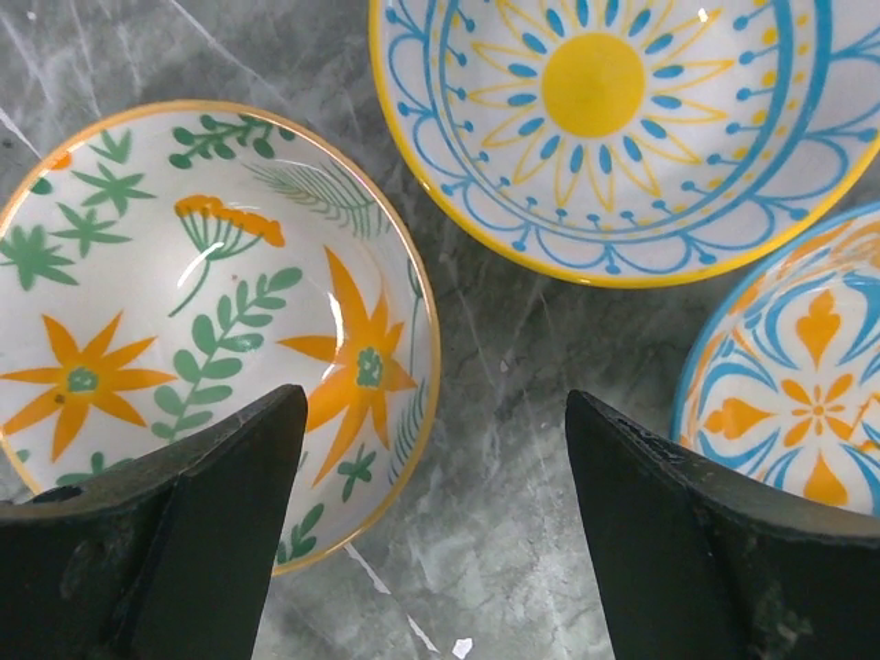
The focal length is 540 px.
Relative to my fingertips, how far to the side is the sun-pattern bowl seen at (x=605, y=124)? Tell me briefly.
Close to 0.049 m right.

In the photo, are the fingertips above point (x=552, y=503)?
Yes.

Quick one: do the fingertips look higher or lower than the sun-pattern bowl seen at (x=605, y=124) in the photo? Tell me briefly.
The fingertips are lower in the photo.

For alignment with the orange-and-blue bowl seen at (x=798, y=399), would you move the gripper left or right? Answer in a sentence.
I'd say right.

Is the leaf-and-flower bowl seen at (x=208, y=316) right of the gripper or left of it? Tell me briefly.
Left, that's it.

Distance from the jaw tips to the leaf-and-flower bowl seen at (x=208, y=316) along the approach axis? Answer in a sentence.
I'd say 0.038 m.

